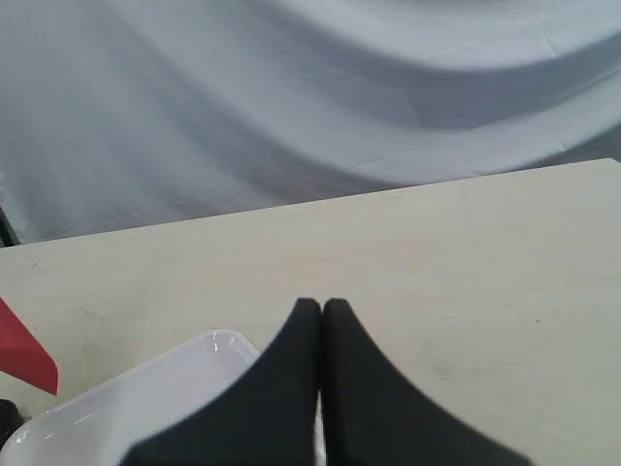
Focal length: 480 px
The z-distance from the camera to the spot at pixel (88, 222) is 40 inches.
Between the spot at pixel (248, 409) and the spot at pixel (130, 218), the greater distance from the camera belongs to the spot at pixel (130, 218).
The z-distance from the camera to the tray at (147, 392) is 16 inches.
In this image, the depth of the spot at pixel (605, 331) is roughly 16 inches.
